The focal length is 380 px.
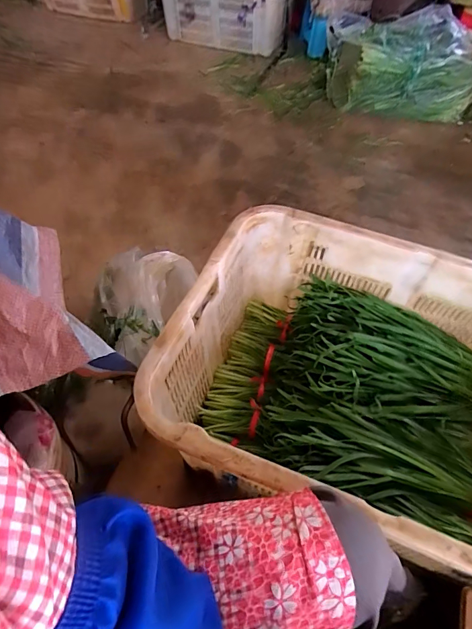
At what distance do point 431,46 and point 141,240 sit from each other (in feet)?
3.926

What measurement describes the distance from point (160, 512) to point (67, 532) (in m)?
0.176

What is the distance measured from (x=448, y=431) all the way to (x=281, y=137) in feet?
4.115

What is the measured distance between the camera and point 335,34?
149.6cm

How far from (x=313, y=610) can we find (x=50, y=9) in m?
2.914

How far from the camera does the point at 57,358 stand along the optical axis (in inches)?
18.57

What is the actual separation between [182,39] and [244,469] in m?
2.244

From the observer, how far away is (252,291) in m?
0.856

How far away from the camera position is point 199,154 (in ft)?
4.922

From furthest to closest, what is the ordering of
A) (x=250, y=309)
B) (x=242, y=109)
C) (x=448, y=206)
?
(x=242, y=109)
(x=448, y=206)
(x=250, y=309)

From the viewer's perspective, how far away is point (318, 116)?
1.573 metres

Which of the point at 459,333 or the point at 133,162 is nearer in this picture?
the point at 459,333

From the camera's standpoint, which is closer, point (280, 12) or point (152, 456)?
point (152, 456)

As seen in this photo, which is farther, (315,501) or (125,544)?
(315,501)

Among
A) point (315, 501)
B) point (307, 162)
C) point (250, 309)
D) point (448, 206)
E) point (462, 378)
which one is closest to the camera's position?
point (315, 501)

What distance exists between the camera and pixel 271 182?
137.1cm

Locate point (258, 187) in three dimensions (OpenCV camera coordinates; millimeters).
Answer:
(82, -454, 1376)

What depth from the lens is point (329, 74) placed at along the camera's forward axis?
5.114 feet

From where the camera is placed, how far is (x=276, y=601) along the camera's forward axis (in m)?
0.295

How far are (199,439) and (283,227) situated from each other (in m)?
0.441

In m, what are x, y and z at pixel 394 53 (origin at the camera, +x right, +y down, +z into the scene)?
(0.546, -0.897, 1.335)

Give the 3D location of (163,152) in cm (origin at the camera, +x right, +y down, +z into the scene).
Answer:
(-28.3, -62.7, 149.3)

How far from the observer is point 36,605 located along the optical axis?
159 millimetres
